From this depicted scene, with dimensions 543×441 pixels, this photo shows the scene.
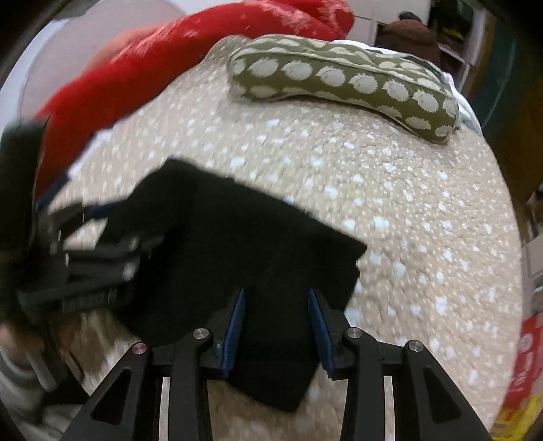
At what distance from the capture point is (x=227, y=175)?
0.218 metres

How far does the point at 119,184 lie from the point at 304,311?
0.288m

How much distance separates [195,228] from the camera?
14.3cm

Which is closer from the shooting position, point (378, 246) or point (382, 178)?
point (378, 246)

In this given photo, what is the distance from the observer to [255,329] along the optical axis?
0.400 ft

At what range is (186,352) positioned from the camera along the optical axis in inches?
2.47

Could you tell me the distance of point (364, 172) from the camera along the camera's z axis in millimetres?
214

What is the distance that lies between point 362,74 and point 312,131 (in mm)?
127

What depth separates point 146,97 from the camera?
1.139 ft

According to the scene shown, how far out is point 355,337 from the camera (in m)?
0.071

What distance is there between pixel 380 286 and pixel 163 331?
176mm

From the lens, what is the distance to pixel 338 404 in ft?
0.381

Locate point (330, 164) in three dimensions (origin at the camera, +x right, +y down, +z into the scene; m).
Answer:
(0.066, -0.087, 0.221)

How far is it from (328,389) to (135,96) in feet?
1.980

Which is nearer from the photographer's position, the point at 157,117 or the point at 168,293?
the point at 168,293

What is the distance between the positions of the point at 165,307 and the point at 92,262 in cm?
6.4

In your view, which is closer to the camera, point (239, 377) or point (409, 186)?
point (239, 377)

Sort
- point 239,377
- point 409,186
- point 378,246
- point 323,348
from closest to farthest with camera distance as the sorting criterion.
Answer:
1. point 323,348
2. point 239,377
3. point 378,246
4. point 409,186

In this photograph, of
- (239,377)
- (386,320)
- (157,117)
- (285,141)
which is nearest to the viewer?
(239,377)

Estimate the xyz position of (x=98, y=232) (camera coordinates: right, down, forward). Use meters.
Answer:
(-0.219, -0.010, 0.196)

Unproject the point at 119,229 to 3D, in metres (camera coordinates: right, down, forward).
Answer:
(-0.130, -0.009, 0.143)

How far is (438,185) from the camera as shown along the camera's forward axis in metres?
0.204

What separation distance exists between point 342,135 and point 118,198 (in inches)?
12.30
